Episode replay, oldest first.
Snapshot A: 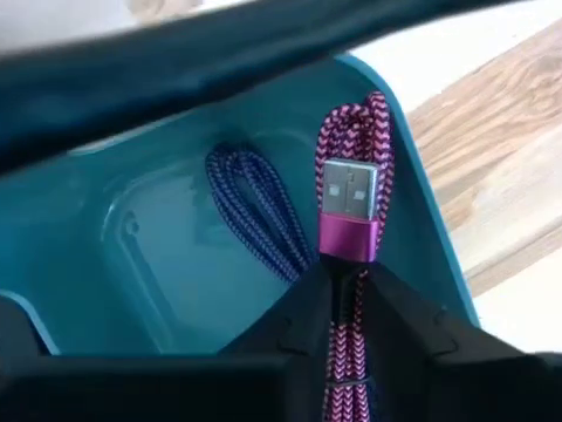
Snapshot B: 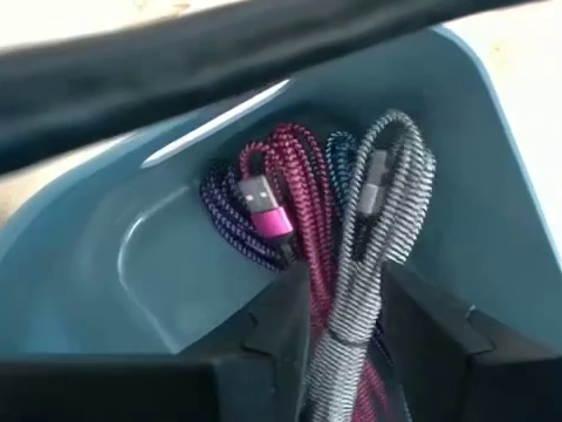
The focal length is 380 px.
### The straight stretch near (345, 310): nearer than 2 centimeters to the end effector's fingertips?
Nope.

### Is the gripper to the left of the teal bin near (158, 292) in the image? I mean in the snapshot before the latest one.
Nope.

